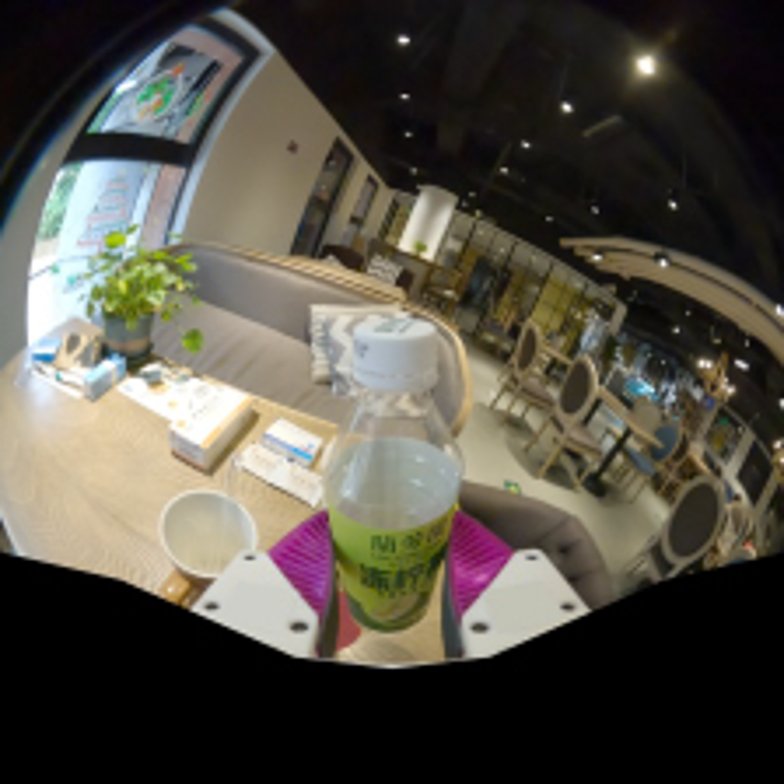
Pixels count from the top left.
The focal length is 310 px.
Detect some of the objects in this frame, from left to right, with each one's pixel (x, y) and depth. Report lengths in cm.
white cup: [201, 530], 22.3 cm
white tissue box: [211, 425], 39.8 cm
gray sofa: [253, 309], 138.2 cm
blue and white box: [288, 439], 48.9 cm
striped cushion: [320, 313], 132.3 cm
striped cushion: [341, 327], 124.1 cm
striped cushion: [379, 267], 377.2 cm
white pillar: [428, 222], 450.7 cm
wooden chair: [442, 285], 516.7 cm
wooden chair: [523, 379], 273.4 cm
wooden chair: [579, 390], 198.2 cm

